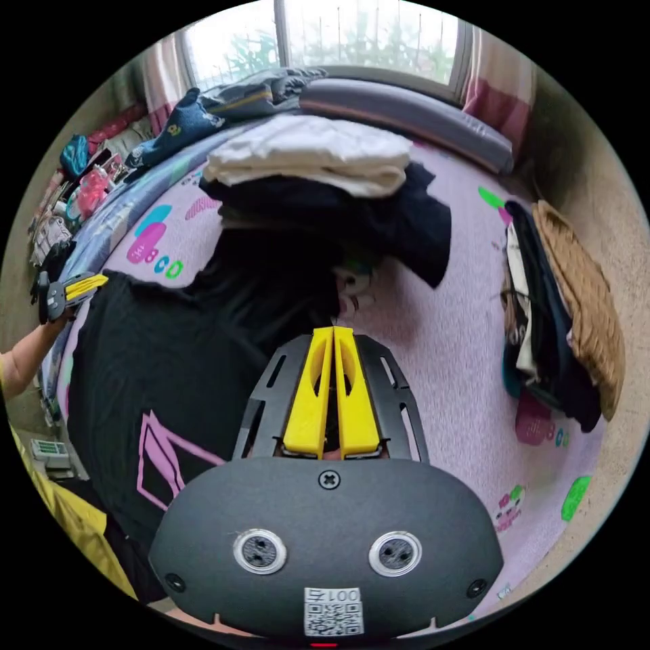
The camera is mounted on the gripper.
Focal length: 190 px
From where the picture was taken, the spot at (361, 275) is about 0.267 m away.
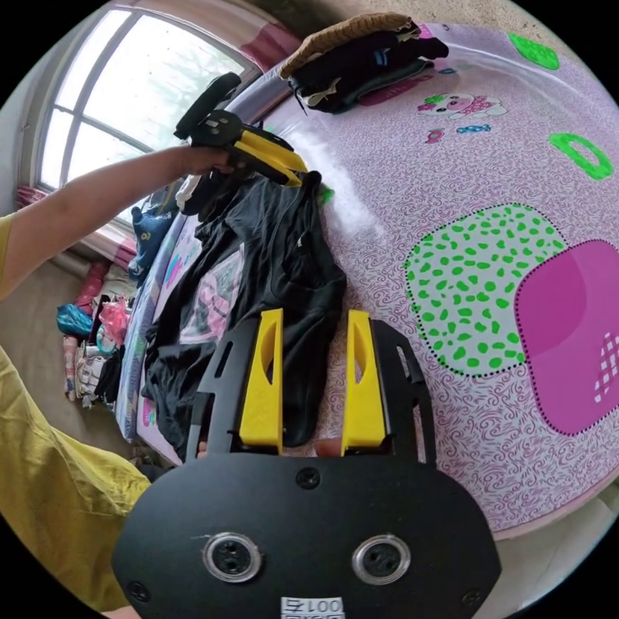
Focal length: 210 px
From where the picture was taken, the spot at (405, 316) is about 0.160 m away.
